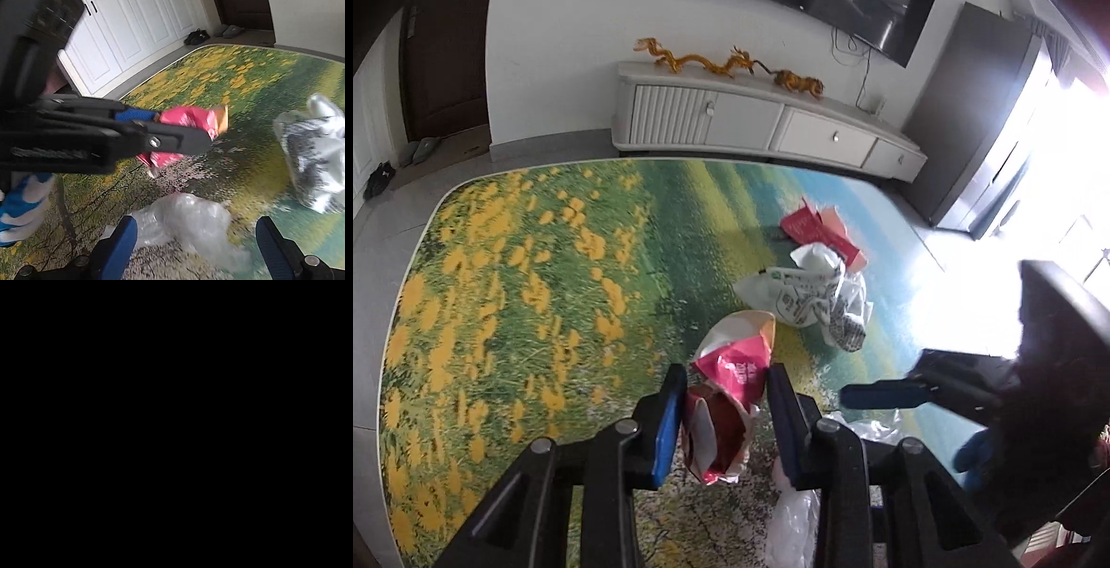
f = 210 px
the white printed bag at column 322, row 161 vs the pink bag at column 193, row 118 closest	The white printed bag.
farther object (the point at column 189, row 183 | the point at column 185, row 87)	The point at column 185, row 87.
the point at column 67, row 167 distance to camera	7.5 centimeters.
